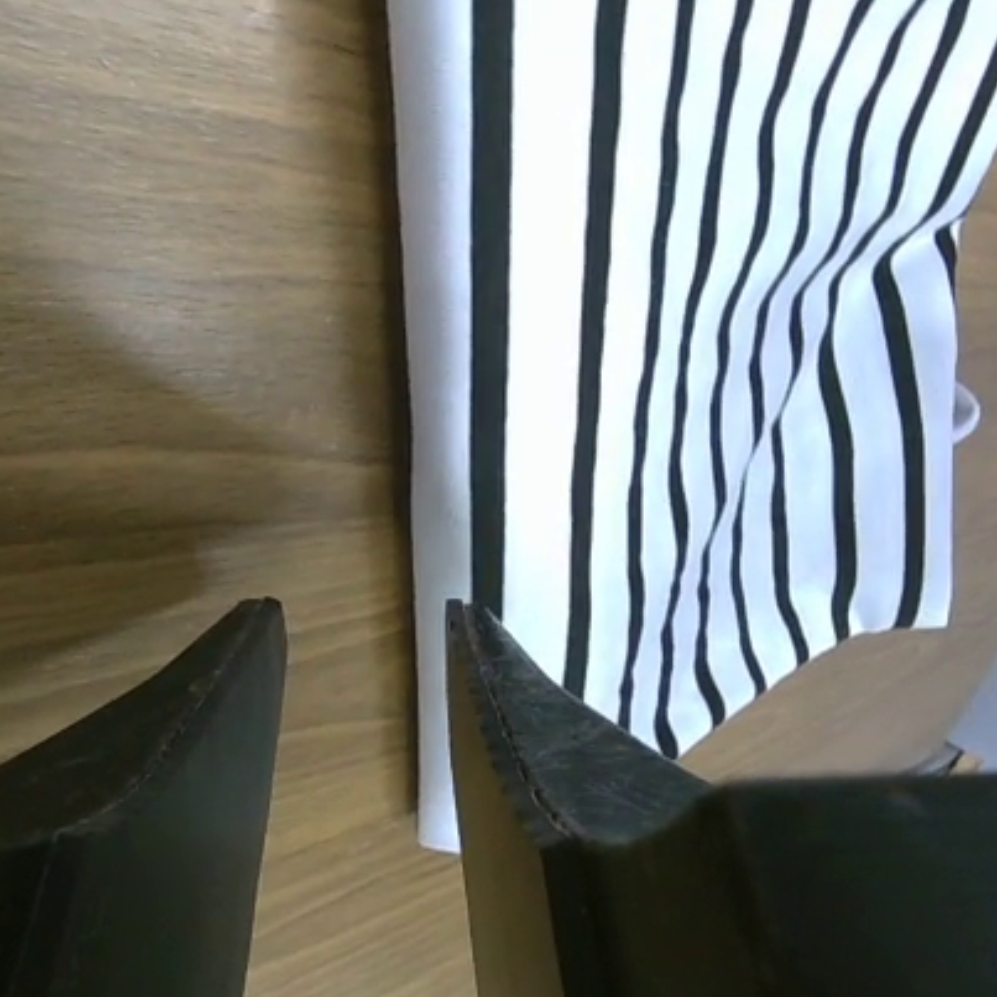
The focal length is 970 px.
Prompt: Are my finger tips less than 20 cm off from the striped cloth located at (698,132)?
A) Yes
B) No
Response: A

